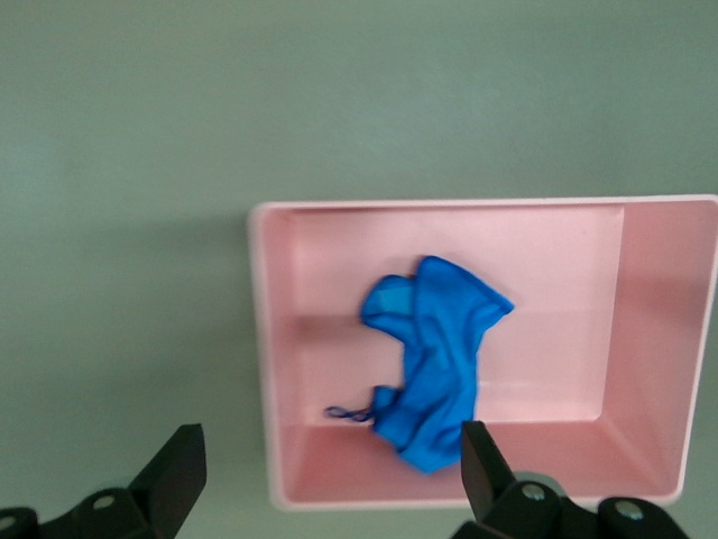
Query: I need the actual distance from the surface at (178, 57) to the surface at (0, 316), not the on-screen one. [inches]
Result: Approx. 11.8 in.
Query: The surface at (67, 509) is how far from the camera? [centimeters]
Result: Approx. 46.2 cm.
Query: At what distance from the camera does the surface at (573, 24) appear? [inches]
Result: Approx. 13.9 in.
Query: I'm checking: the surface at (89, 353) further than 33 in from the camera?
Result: No.
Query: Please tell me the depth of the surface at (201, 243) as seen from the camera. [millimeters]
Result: Approx. 397 mm.
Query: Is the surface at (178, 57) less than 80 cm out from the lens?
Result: Yes.
